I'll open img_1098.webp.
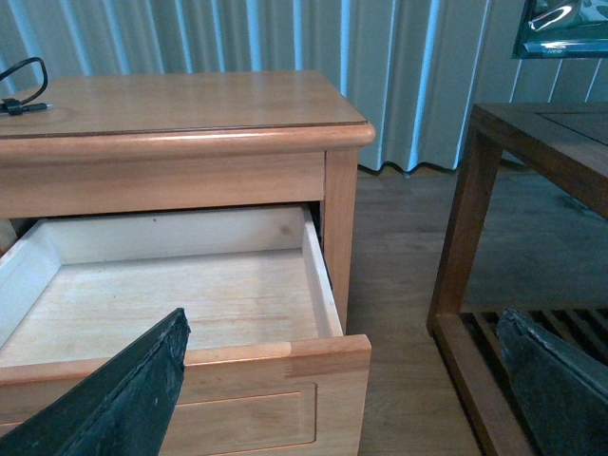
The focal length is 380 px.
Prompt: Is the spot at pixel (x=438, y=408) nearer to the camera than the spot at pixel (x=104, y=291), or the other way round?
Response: spot at pixel (x=104, y=291)

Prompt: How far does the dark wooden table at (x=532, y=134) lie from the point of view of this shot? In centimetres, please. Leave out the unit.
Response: 44.1

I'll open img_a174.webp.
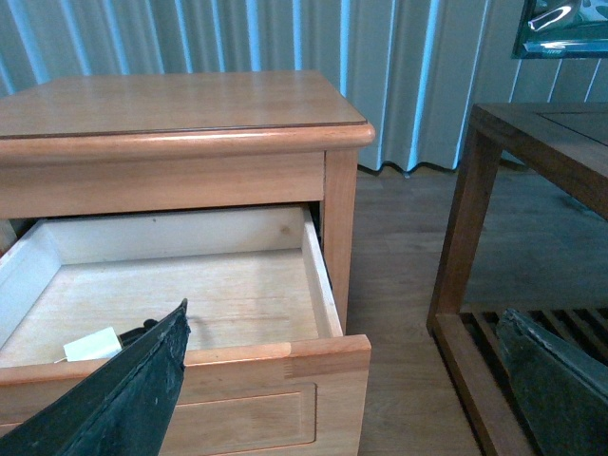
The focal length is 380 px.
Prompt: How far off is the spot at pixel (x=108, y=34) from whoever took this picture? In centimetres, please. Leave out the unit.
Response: 116.9

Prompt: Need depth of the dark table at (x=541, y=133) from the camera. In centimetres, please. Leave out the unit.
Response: 44.5

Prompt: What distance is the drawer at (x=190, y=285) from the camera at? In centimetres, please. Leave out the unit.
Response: 47.4

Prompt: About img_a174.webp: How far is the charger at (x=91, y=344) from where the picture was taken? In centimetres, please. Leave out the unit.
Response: 36.7

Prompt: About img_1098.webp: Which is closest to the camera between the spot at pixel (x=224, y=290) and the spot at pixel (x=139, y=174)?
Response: spot at pixel (x=139, y=174)

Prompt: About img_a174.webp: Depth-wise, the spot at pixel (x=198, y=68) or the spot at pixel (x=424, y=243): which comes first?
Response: spot at pixel (x=424, y=243)

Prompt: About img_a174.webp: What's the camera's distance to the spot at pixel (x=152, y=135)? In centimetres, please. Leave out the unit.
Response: 37.7

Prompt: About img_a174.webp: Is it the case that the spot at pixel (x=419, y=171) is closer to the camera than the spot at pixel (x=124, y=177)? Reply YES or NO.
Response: NO

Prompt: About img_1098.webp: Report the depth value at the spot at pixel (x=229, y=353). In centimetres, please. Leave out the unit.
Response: 25.4

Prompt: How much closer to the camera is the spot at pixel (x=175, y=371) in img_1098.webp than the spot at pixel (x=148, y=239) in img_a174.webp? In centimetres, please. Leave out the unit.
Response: 41.0

